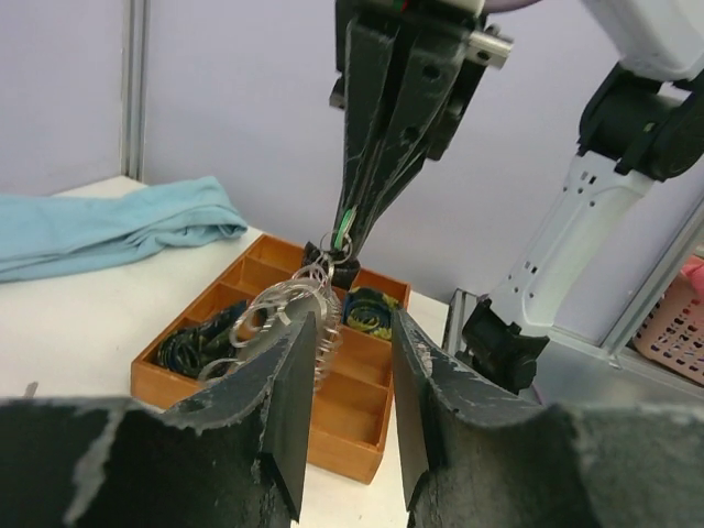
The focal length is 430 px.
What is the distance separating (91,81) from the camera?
0.751 m

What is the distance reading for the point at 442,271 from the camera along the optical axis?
0.835 meters

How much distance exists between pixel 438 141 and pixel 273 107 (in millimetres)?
619

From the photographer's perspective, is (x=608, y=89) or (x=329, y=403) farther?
(x=329, y=403)

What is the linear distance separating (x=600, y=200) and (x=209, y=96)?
0.706 metres

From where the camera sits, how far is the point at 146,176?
3.025 feet

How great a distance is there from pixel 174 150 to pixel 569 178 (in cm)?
75.9

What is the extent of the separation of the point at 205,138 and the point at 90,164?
0.719ft

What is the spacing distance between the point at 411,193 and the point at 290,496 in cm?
72.9

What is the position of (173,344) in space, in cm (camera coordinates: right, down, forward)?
(-19.0, 8.3, 43.7)

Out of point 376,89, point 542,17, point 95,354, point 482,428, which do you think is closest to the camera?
point 482,428

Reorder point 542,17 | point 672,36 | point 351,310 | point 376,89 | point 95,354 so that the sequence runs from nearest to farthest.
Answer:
point 376,89, point 672,36, point 95,354, point 351,310, point 542,17

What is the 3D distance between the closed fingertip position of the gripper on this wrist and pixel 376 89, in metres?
0.110

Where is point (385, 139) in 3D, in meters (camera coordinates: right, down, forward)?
(0.013, -0.062, 0.214)

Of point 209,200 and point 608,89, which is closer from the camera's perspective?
point 608,89

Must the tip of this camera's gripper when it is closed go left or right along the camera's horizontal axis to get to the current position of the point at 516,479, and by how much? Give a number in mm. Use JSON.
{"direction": "right", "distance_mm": 18}

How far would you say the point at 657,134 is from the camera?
0.363 m

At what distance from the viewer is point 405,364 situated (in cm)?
10.5

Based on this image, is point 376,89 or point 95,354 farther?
point 95,354

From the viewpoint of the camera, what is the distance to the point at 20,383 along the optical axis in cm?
41.5

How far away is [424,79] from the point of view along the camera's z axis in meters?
0.186

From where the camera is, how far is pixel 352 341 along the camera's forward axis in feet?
1.821

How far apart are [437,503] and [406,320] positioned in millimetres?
66

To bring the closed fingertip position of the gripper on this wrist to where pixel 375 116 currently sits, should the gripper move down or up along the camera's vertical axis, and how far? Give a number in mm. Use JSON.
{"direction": "up", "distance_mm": 90}

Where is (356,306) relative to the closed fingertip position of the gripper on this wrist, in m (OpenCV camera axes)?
(0.000, 0.041, 0.449)

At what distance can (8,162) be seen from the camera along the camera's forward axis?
0.664 meters

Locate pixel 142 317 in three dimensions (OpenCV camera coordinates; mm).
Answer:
(-272, 68, 537)
